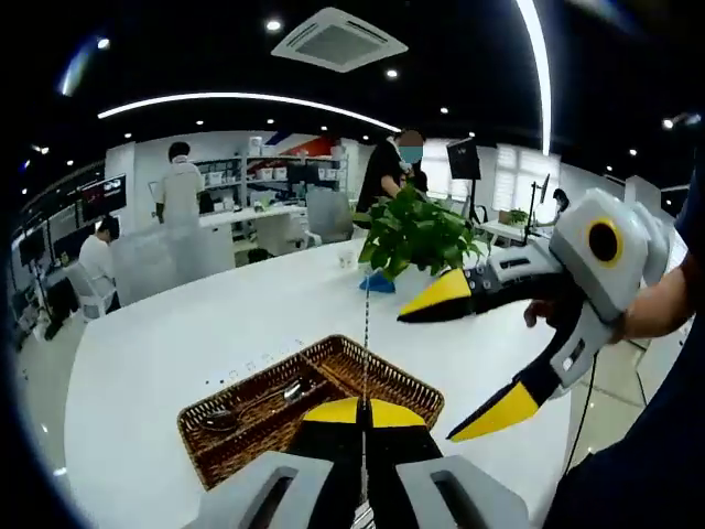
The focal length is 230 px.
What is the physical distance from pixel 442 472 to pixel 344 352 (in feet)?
1.383

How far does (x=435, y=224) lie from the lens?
53.3cm

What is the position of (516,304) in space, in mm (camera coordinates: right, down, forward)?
(532, 68, 697)

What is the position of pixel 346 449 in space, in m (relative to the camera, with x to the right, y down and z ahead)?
(-0.006, 0.053, 0.062)

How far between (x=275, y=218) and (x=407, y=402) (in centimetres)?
281.8

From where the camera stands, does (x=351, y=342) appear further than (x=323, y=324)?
No

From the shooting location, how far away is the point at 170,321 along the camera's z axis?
0.497m

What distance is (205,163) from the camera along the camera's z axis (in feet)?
10.188

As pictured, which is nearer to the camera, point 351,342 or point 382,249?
point 351,342

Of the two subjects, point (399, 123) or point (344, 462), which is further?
point (399, 123)

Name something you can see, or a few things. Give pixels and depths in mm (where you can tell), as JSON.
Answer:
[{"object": "white tabletop", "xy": [166, 343]}, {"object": "wicker basket", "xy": [397, 386], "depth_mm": 380}]

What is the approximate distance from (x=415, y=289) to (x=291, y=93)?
3507 mm

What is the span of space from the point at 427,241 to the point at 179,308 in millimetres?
765

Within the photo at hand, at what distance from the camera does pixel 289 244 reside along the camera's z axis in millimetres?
2638

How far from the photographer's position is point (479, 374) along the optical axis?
0.418 meters

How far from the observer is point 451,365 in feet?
1.465

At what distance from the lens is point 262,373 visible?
34.3 cm

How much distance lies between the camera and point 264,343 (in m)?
0.478
